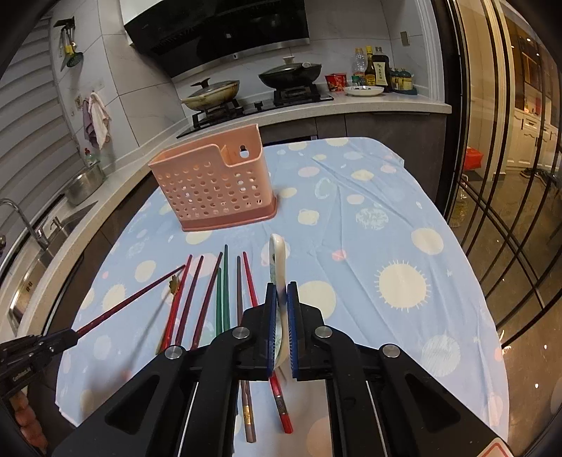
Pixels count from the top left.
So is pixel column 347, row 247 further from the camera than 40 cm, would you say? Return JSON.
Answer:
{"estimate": false}
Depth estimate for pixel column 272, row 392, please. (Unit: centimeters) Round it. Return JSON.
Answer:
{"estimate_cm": 17}
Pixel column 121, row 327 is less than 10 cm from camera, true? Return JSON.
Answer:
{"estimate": false}
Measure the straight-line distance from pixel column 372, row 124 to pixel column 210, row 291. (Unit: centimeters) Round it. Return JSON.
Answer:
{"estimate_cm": 86}
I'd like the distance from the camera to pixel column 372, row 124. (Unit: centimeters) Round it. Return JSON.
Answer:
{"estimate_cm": 76}
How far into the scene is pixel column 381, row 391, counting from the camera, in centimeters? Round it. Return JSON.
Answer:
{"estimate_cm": 5}
